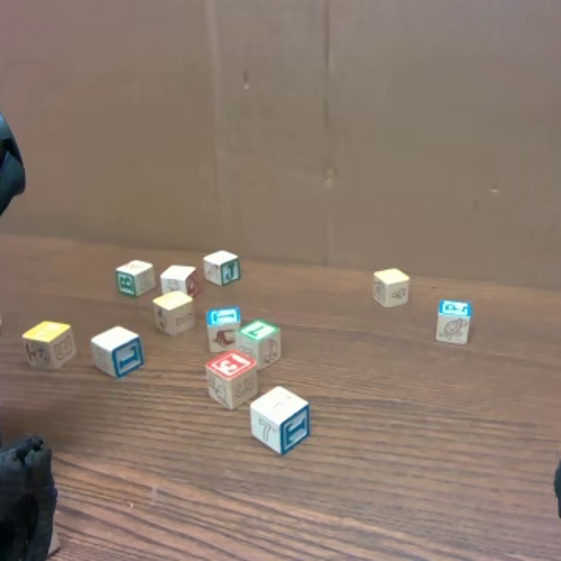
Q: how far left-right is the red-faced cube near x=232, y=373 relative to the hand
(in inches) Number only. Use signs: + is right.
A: -2.6
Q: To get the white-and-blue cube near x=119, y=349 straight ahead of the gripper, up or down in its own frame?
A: down
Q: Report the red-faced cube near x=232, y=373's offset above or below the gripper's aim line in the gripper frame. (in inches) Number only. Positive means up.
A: -6.3
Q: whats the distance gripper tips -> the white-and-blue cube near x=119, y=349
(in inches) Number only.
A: 14.9
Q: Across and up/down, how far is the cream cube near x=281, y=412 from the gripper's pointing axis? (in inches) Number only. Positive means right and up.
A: -1.0, -6.3
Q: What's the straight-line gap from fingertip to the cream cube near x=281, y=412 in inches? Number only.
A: 10.4
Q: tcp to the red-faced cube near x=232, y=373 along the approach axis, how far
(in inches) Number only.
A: 10.1
